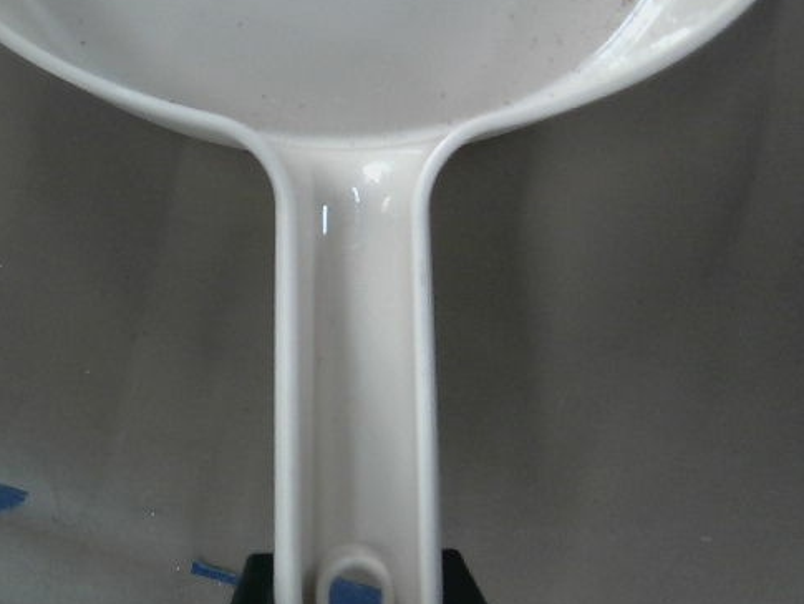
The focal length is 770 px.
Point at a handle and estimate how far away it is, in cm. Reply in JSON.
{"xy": [357, 382], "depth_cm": 14.7}
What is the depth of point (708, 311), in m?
0.212
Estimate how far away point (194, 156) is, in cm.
21.8
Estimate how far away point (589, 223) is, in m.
0.214
